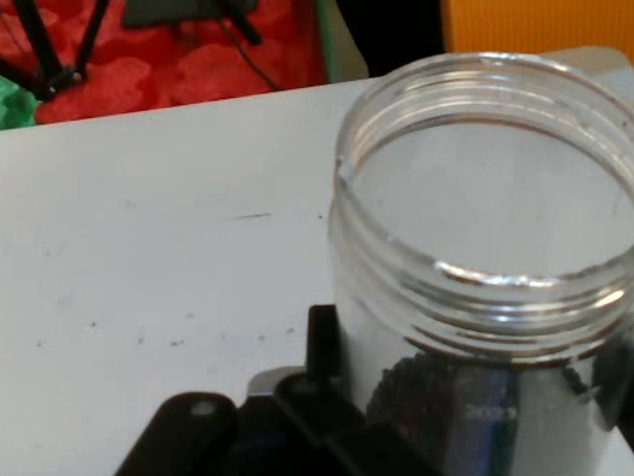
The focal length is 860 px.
Give the pixel coordinates of the jar. (Use 'none' if it's out of view.)
(x=499, y=284)
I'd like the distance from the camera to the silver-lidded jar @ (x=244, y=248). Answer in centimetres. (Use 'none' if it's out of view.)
none
If I drew a straight line from pixel (x=412, y=139) to pixel (x=555, y=303), how long would it be (centimetres)?
about 4.9 cm
